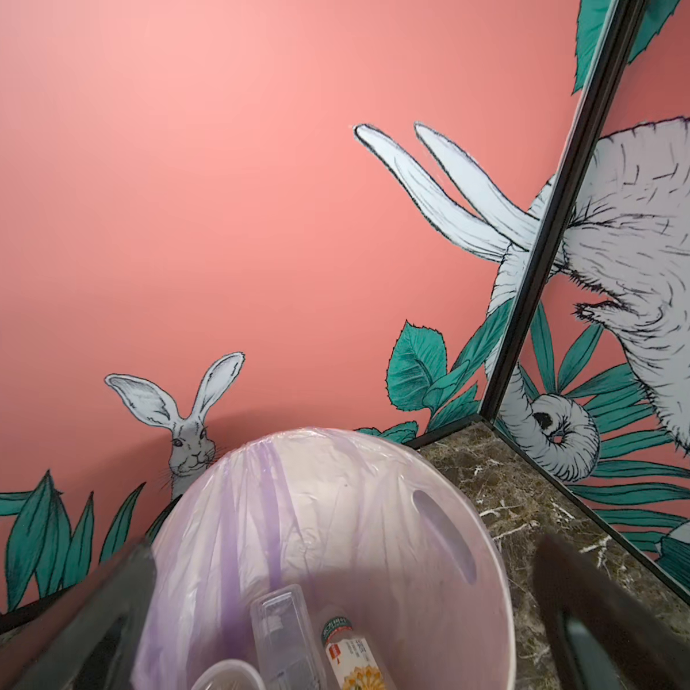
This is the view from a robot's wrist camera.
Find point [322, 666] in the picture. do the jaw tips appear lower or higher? The jaw tips are higher in the picture.
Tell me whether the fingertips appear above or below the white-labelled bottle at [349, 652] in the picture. The fingertips appear above the white-labelled bottle at [349, 652] in the picture.
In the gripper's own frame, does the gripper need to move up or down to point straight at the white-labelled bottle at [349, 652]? Go down.
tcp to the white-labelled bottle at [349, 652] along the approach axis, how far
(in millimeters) The white-labelled bottle at [349, 652]: 175 mm.
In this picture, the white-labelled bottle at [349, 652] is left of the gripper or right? Looks like right.
